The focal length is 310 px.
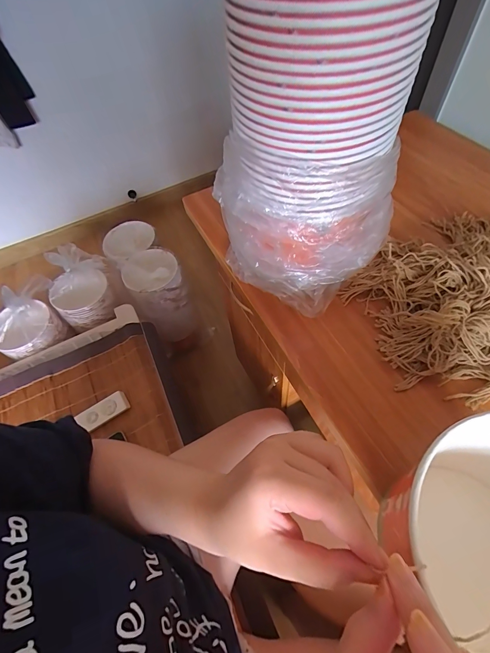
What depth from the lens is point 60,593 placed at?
0.205m

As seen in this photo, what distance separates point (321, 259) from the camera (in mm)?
350

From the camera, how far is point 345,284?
436mm

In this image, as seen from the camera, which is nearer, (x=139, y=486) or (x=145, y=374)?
(x=139, y=486)

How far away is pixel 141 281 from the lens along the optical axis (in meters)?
0.924

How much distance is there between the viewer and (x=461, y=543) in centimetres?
25.5

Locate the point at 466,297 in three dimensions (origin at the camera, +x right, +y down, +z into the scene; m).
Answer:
(0.253, -0.033, 0.357)

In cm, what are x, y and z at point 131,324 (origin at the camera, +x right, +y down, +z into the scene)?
(-30.1, -0.5, 82.7)

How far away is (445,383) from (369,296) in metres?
0.140

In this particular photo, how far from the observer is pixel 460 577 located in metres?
0.246

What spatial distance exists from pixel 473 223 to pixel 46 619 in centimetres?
64.0

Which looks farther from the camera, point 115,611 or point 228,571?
point 228,571

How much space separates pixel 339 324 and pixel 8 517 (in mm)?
371

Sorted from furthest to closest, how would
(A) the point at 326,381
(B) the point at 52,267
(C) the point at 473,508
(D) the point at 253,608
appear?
1. (B) the point at 52,267
2. (D) the point at 253,608
3. (A) the point at 326,381
4. (C) the point at 473,508

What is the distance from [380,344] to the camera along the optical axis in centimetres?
38.7

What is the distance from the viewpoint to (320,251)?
34.8 centimetres

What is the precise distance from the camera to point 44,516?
8.92 inches

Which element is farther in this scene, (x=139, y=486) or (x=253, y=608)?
(x=253, y=608)

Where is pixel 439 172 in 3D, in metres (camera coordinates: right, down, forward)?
(0.381, -0.302, 0.612)

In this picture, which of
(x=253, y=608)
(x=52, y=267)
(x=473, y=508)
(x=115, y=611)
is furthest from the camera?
(x=52, y=267)

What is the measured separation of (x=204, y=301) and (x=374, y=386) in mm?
1534

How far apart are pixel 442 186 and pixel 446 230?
0.337 ft

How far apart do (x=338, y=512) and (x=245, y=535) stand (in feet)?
0.213
